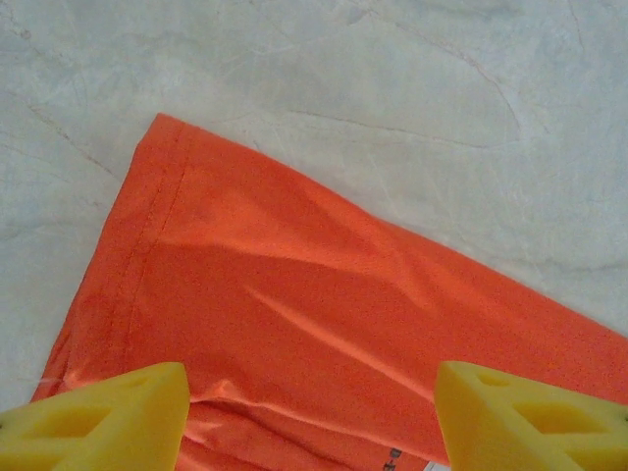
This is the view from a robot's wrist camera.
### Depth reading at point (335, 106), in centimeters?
17.5

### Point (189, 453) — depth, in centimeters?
17.4

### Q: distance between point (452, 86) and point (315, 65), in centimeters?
6.8

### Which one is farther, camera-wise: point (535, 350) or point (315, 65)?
point (535, 350)

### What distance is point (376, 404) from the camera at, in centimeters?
19.1

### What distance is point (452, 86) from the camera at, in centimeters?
18.5

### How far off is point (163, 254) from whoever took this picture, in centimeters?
16.5

